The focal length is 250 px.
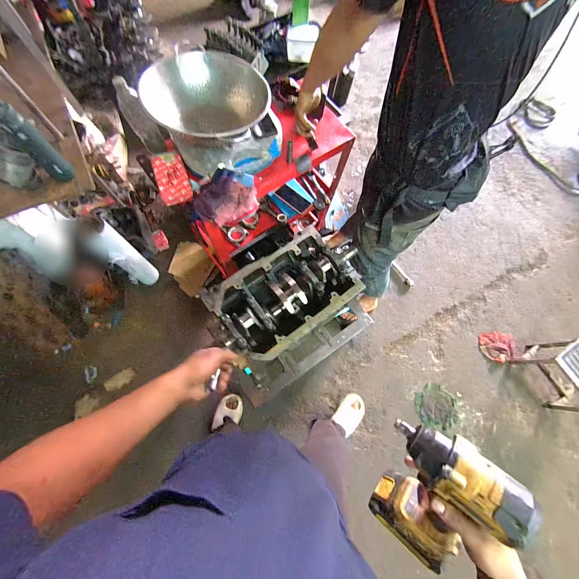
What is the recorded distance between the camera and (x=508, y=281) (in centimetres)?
162.0

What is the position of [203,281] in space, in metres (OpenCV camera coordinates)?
(-0.508, -0.045, 1.494)

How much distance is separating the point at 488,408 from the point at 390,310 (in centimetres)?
72.5

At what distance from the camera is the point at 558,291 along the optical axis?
1.600 meters

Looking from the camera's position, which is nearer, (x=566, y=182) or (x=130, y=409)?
(x=130, y=409)

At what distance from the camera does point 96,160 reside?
1322 mm

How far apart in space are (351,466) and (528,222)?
1.965 m

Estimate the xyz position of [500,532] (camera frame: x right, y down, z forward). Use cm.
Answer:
(21.9, 25.2, 26.2)

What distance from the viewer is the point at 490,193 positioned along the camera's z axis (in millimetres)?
1778

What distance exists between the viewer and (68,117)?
1043 millimetres

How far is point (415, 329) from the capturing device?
1473mm

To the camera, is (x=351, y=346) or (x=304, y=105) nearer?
(x=304, y=105)

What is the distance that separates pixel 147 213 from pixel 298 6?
1249mm

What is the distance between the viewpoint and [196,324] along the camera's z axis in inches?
63.99

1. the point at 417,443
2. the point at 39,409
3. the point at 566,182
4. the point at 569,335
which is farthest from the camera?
the point at 566,182

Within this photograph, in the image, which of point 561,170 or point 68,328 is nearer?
point 68,328

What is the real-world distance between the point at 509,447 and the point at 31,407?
234.6 cm

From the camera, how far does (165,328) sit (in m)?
1.557

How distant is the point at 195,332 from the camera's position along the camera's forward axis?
1.628 metres

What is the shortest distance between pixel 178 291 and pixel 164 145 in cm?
92.9

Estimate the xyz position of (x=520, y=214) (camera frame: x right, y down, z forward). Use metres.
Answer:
(1.602, -0.518, 1.753)

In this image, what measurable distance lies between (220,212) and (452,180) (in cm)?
63.9

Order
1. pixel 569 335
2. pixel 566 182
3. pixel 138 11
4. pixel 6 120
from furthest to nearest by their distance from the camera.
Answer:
pixel 566 182, pixel 569 335, pixel 138 11, pixel 6 120
